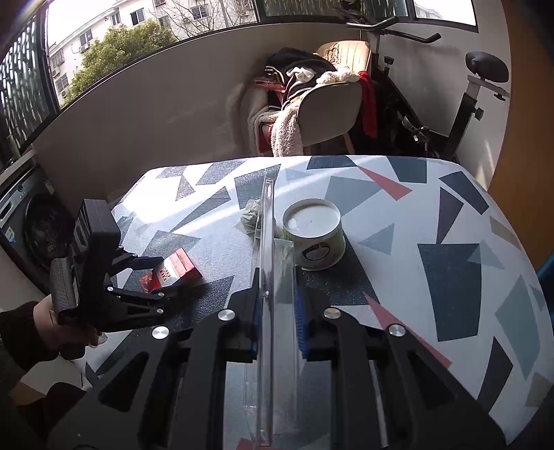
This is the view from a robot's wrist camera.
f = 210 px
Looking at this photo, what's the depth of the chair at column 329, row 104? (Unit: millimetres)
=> Somewhere near 714 millimetres.
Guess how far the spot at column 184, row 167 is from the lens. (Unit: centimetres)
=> Somewhere near 58.4 centimetres.
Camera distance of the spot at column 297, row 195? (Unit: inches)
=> The camera is 15.0 inches from the spot at column 297, row 195.
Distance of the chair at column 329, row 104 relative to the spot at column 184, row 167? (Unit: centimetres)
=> I get 57.2 centimetres.
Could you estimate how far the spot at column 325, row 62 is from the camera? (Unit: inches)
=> The camera is 29.9 inches from the spot at column 325, row 62.
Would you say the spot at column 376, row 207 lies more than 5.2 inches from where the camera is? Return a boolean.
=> true
